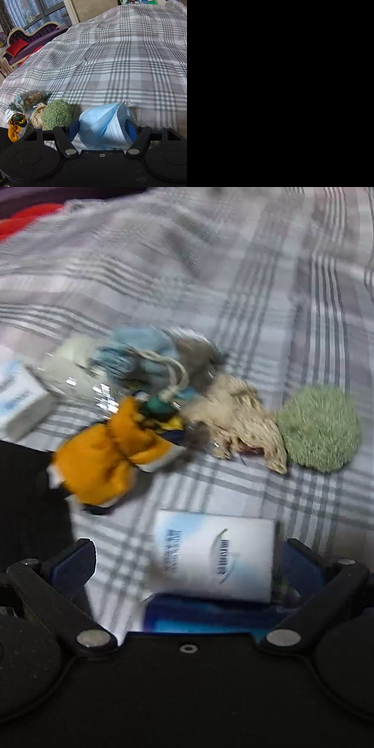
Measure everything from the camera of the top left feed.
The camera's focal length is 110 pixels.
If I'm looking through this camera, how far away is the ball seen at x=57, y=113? approx. 17.5 cm
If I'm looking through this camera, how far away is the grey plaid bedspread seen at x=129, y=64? approx. 24.8 cm
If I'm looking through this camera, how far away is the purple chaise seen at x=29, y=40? approx. 166.8 cm
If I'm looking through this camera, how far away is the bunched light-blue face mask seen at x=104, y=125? approx. 11.3 cm
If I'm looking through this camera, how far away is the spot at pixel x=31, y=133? approx. 7.1 cm
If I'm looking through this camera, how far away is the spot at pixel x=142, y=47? approx. 30.7 cm
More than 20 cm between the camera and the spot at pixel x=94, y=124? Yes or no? no
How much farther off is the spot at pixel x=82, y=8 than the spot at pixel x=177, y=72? approx. 41.4 cm
